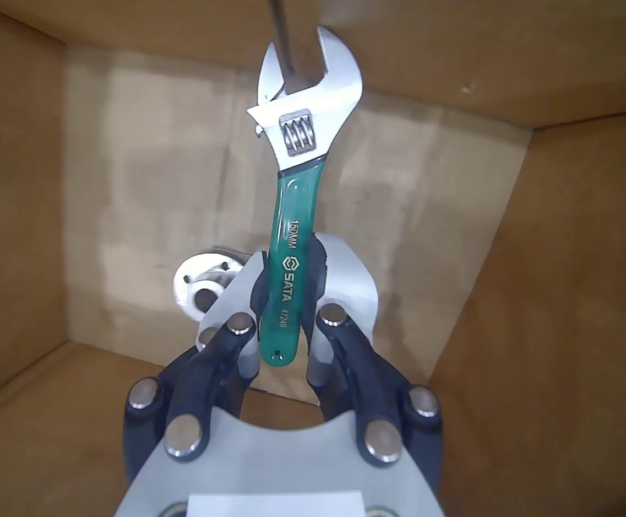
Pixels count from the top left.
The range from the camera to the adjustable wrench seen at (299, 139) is 108 mm.
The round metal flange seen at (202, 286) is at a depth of 160 mm.
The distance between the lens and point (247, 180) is 163 mm.
